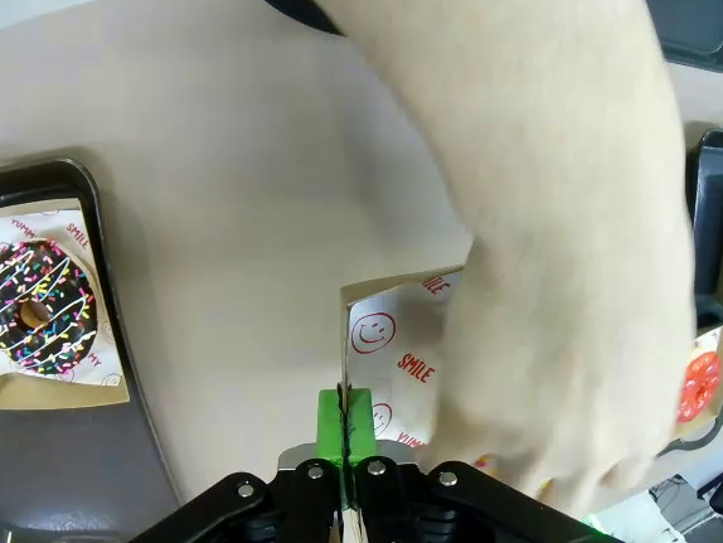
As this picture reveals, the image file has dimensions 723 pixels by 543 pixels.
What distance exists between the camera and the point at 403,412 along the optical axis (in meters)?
0.179

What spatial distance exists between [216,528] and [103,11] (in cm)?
30.8

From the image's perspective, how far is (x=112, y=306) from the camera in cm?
27.0

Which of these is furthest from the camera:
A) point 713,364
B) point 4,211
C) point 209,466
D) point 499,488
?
point 713,364

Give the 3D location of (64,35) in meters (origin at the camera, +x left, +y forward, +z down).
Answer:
(0.199, 0.233, -0.160)

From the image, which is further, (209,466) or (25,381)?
(209,466)

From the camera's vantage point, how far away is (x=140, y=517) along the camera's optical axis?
0.351m

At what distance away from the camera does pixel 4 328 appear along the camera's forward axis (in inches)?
9.31

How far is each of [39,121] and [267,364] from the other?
24.5 centimetres

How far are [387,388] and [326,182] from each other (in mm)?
172

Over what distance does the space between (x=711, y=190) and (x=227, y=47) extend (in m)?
0.453

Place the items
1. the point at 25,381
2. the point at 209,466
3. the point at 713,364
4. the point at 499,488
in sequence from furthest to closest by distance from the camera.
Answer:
1. the point at 713,364
2. the point at 209,466
3. the point at 25,381
4. the point at 499,488

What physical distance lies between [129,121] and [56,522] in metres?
0.391

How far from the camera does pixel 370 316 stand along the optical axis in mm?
158

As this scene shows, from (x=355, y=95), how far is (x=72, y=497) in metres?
0.424

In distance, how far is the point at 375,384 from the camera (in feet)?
0.559

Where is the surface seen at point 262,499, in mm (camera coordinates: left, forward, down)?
(21, 88, 49)

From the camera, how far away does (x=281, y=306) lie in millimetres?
323

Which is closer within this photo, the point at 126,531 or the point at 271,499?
the point at 271,499

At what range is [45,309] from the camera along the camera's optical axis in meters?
0.244

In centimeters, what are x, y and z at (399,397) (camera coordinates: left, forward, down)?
(-1.5, 17.5, 5.0)

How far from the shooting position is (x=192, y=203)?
0.946 ft
